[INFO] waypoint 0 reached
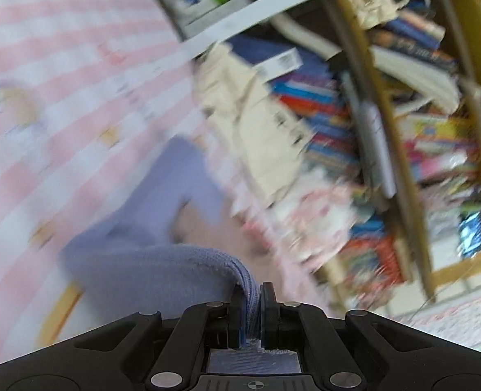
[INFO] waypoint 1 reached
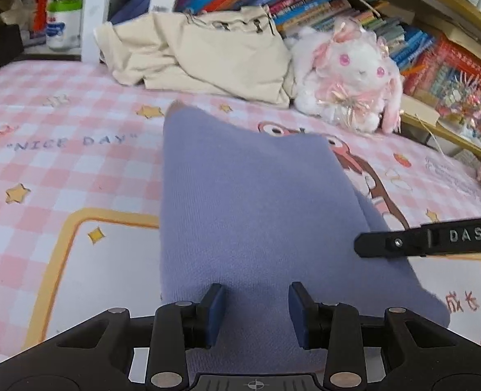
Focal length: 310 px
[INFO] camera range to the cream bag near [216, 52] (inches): 18
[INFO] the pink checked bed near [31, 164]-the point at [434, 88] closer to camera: pink checked bed near [31, 164]
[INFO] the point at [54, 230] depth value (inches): 8
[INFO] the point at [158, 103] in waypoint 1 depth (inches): 16
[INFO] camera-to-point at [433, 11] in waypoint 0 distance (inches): 18
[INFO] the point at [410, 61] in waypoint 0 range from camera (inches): 20
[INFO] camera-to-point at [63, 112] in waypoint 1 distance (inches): 13
